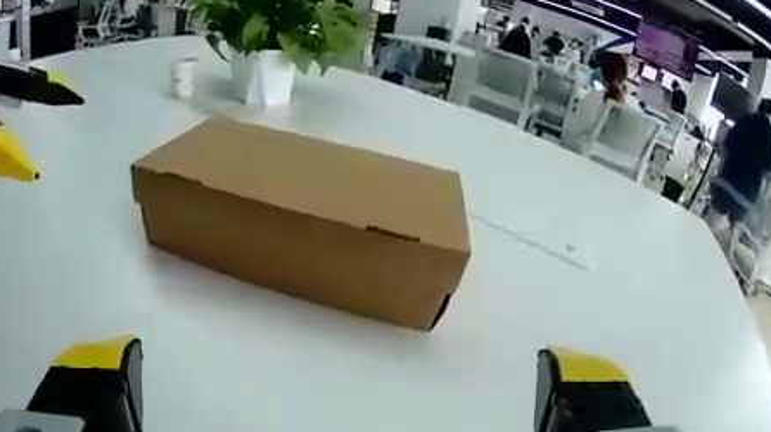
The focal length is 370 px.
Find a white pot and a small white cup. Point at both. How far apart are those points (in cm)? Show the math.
White pot: at (263, 76), depth: about 73.2 cm
Small white cup: at (182, 73), depth: about 74.8 cm
Offset in the image plane: about 19.8 cm
Depth offset = 74.8 - 73.2 = 1.6 cm
Straight-line distance = sqrt(offset in the image plane^2 + depth offset^2) = sqrt(19.8^2 + 1.6^2) = 19.9 cm
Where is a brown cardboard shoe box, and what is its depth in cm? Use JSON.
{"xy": [360, 232], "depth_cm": 26.2}
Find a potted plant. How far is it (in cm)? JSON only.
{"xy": [282, 25], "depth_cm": 67.2}
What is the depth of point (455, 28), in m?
5.08
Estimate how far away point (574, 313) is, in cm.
32.5
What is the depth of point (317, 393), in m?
0.23
